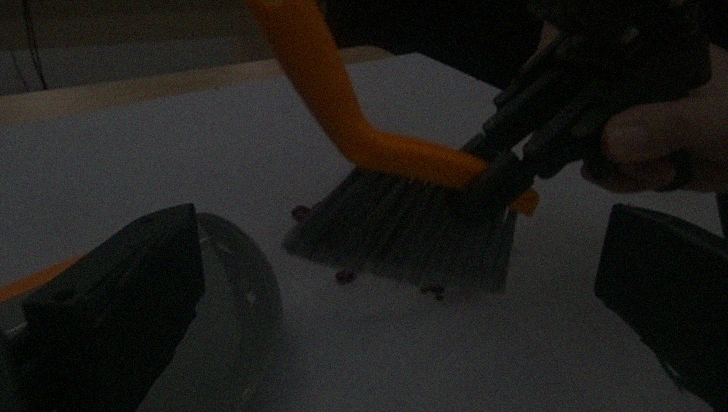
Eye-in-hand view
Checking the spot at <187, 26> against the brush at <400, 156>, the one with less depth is the brush at <400, 156>.
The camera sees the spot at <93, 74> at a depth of 135.8cm.
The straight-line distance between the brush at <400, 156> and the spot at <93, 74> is 156.7cm.
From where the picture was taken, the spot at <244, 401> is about 17.2cm away.
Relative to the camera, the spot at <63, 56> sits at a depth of 127.3cm.
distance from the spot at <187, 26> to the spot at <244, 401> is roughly 162.4cm
